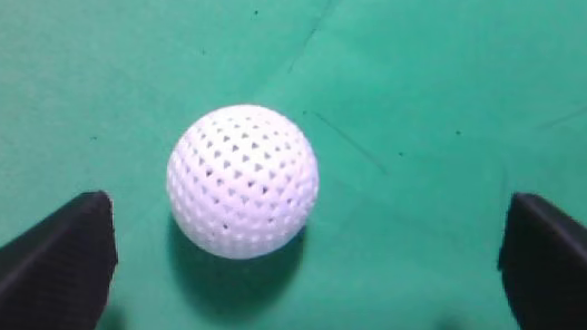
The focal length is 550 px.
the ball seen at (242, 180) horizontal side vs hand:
Left
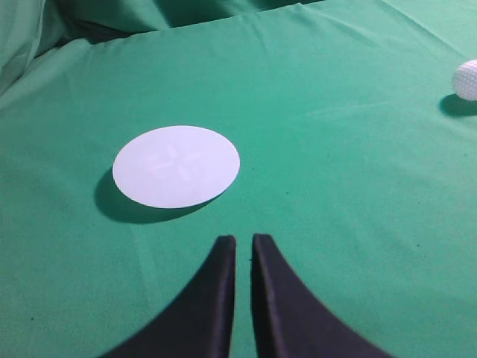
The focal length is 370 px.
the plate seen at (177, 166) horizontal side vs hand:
Left
